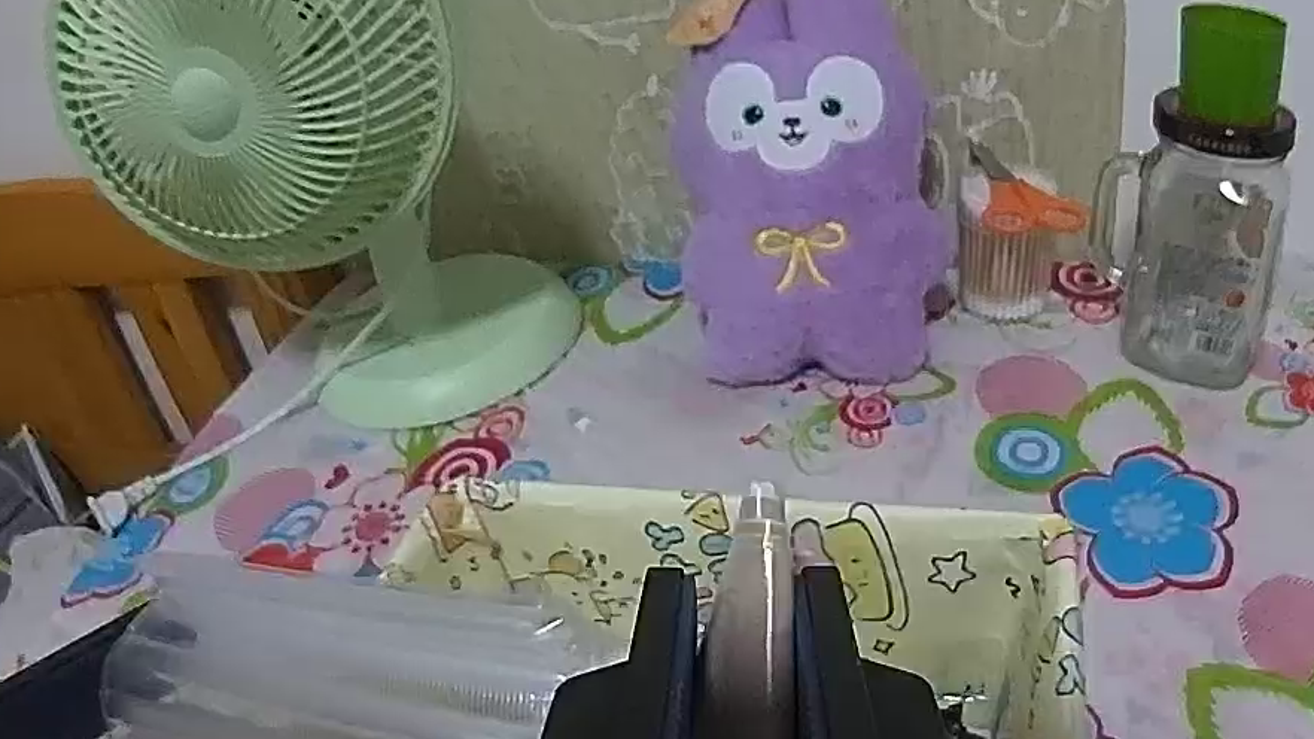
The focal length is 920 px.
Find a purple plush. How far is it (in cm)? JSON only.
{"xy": [797, 134], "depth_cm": 43.9}
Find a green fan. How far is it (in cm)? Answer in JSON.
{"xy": [251, 40], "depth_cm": 32.1}
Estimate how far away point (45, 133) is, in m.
0.626
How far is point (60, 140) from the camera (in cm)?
62.8
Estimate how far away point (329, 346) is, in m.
0.531
